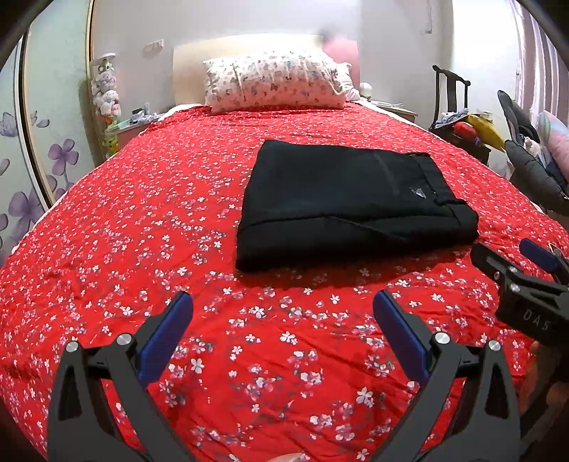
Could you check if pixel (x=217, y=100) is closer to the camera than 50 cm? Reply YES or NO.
NO
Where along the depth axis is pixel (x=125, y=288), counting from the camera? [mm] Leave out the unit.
171
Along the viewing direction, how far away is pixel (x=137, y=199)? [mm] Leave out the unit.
315
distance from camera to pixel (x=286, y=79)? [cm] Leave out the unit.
84.8
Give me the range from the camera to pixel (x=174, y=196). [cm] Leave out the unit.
31.7
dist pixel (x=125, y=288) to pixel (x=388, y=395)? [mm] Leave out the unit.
235
